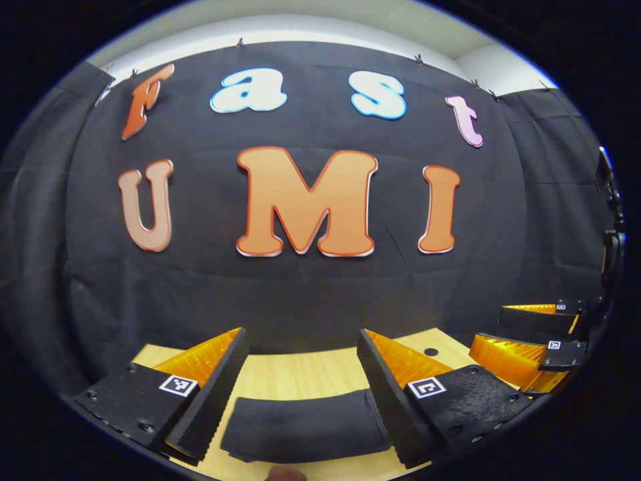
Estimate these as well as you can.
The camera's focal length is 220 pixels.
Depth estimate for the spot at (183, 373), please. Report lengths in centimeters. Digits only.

6.0

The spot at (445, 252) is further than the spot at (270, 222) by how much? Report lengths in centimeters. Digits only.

8.7

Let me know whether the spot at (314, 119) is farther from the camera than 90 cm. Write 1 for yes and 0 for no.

0

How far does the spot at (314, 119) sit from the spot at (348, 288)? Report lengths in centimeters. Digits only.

50.8

